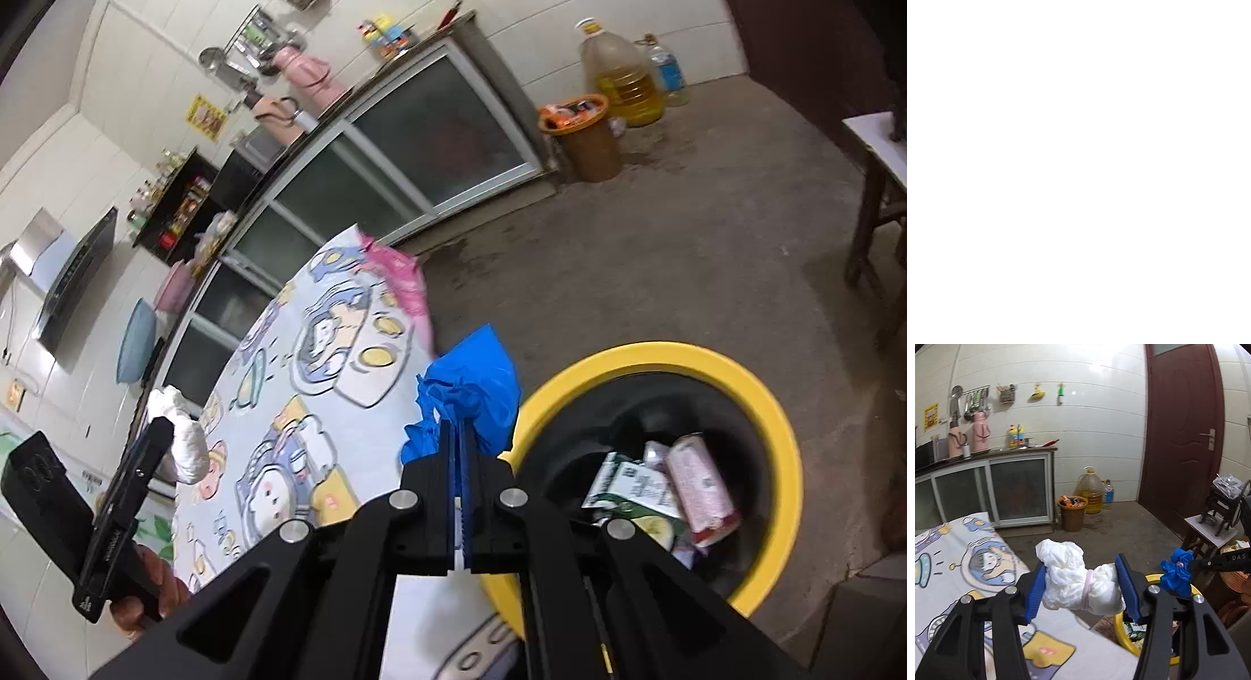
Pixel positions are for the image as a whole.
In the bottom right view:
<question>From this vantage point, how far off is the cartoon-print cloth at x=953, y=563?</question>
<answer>approximately 32.3 cm</answer>
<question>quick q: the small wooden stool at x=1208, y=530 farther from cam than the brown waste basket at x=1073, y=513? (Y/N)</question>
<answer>N</answer>
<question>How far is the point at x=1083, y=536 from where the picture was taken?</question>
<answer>approximately 140.1 cm</answer>
